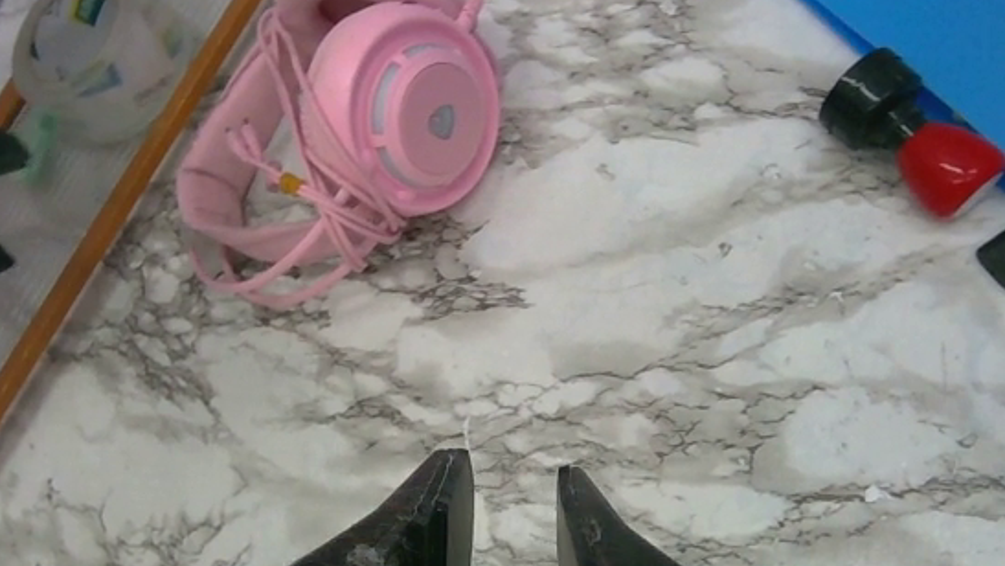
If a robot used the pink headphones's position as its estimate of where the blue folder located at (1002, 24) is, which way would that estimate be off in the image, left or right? left
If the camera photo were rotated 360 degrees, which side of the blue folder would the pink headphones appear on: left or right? left
